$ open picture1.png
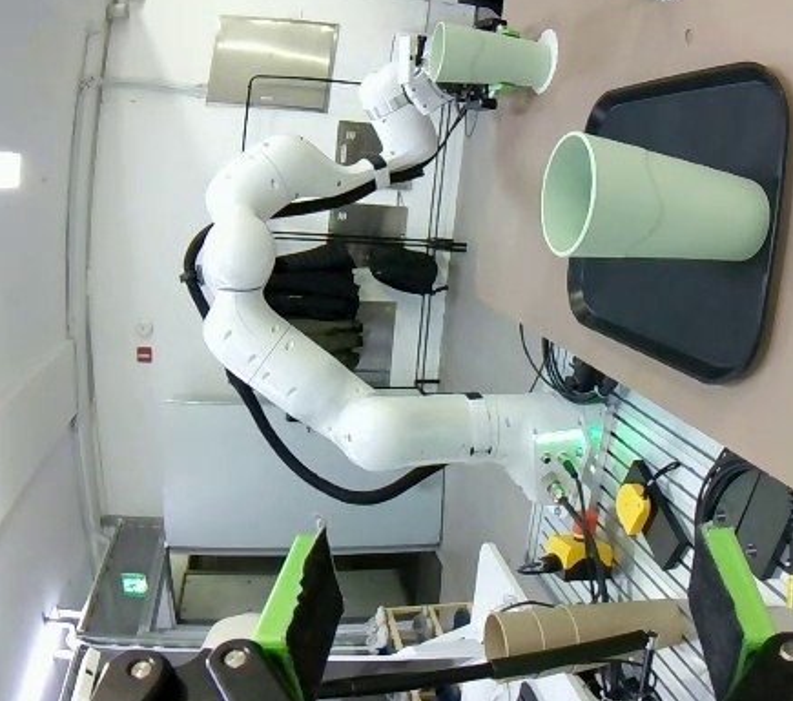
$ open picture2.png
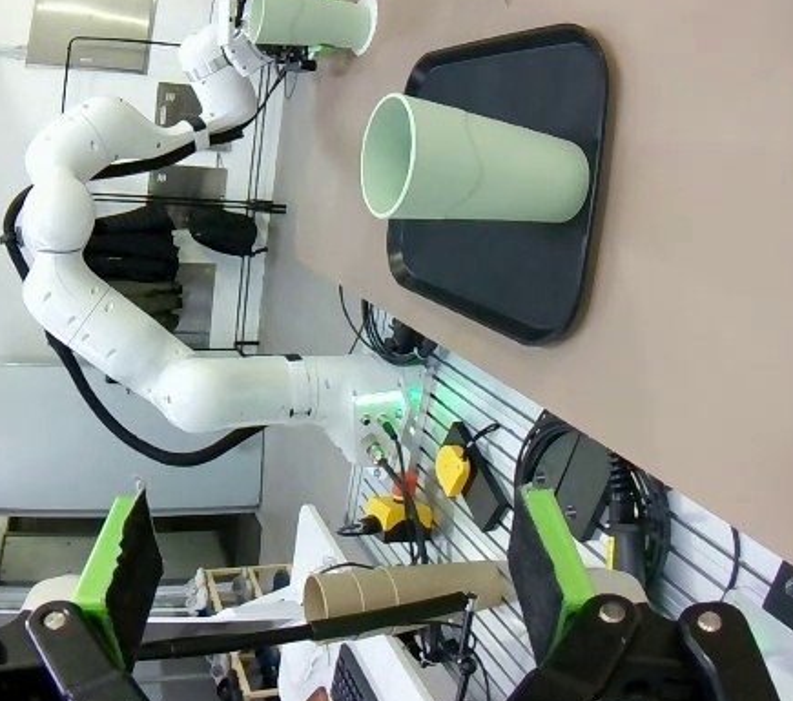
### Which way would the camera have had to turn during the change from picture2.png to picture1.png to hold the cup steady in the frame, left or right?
right

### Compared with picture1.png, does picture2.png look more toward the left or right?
right

